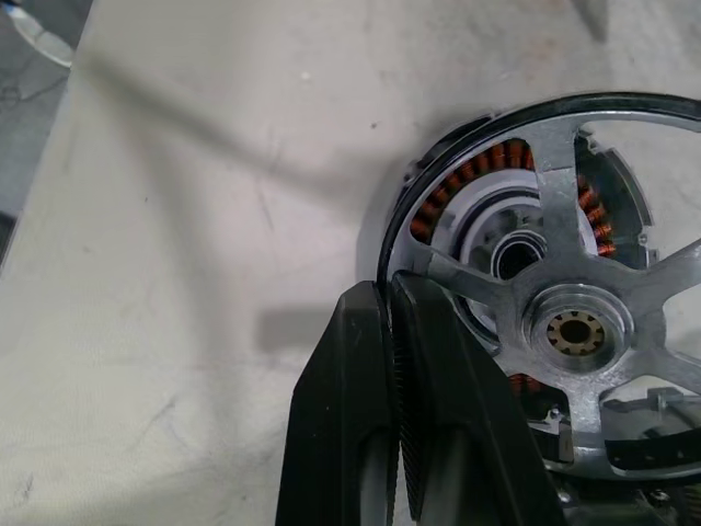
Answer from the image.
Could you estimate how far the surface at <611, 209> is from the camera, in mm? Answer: I'd say 107 mm.
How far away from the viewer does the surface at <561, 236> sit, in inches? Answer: Approximately 3.5 in.
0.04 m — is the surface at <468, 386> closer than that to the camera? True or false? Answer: False.
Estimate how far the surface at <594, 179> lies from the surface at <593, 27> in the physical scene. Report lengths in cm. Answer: Around 10.0 cm.
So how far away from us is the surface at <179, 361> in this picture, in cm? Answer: I'd estimate 13.2 cm.
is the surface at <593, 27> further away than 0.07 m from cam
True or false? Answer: True.
